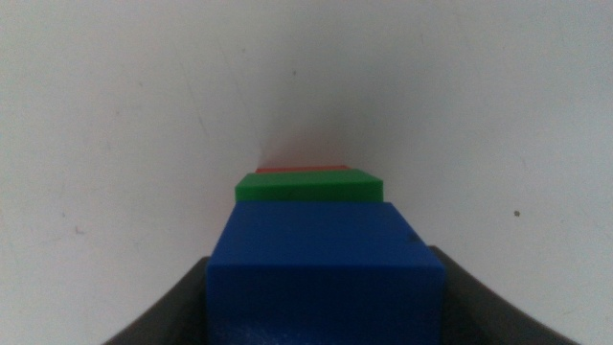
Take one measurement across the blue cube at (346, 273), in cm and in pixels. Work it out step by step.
Actual size ≈ 5.3 cm
Edges: (207, 273), (443, 273)
Apparent size = 443 - 207 = 236 px
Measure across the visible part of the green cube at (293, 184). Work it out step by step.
Actual size ≈ 5.7 cm
Edges: (238, 184), (382, 185)
Apparent size = √((382 - 238)² + (185 - 184)²) = 144 px
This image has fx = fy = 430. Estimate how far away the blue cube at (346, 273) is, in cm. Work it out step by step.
Distance = focal length · actual size / apparent size = 430 · 5.3 / 236 = 9.7 cm
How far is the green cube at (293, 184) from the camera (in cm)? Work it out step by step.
Distance = focal length · actual size / apparent size = 430 · 5.7 / 144 = 17.0 cm
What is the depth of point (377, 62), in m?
0.233
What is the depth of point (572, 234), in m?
0.242
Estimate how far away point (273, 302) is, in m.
0.093
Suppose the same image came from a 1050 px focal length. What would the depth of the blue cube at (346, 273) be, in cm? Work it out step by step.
Distance = focal length · actual size / apparent size = 1050 · 5.3 / 236 = 23.6 cm
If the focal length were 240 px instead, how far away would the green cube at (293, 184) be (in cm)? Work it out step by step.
Distance = focal length · actual size / apparent size = 240 · 5.7 / 144 = 9.5 cm
